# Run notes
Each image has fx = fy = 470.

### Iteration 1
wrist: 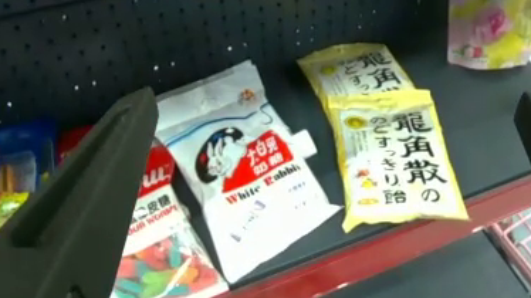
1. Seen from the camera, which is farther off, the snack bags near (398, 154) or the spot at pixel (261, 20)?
the spot at pixel (261, 20)
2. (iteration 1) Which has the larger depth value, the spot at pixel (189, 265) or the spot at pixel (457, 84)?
the spot at pixel (457, 84)
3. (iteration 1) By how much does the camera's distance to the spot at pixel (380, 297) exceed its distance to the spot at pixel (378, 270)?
0.323 m

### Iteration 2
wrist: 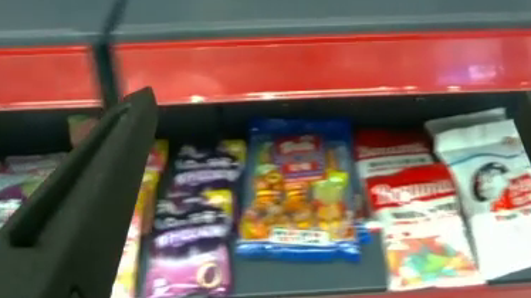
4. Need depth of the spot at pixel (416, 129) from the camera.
0.738 m
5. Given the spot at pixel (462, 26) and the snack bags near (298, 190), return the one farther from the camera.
the snack bags near (298, 190)
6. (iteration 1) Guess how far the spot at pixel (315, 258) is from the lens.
0.472 m
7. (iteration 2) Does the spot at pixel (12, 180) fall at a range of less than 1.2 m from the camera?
yes

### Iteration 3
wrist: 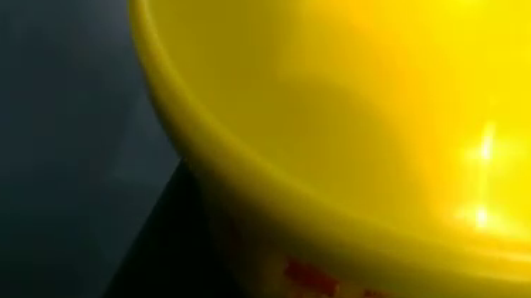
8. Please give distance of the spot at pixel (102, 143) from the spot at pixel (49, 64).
0.073 m
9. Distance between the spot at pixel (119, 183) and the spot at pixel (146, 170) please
0.016 m

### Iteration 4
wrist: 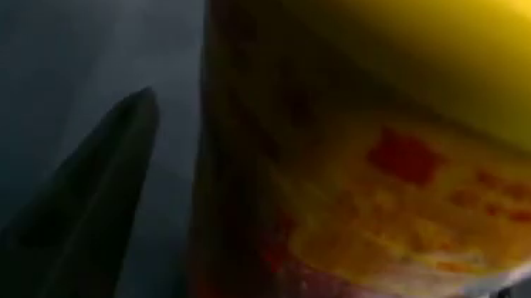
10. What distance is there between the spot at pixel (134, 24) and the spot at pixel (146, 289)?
0.160 m
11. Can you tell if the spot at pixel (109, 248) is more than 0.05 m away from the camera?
yes
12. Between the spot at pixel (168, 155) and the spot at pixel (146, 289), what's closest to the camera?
the spot at pixel (146, 289)
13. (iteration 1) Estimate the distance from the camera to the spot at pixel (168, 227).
0.463 m
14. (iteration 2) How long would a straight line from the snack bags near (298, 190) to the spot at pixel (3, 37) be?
0.437 m
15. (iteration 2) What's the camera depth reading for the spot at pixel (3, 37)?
0.308 m
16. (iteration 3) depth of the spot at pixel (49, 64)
0.305 m
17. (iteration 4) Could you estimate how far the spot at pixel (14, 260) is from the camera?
0.077 m
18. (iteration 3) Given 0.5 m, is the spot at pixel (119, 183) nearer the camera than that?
yes
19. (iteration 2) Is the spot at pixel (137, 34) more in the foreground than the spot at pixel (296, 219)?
yes
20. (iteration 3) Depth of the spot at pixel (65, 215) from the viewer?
0.251 m
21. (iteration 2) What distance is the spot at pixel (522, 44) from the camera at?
0.282 m
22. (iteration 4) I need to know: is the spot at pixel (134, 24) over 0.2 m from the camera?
yes
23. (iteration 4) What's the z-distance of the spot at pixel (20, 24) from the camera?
0.280 m
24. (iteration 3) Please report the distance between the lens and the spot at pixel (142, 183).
0.264 m
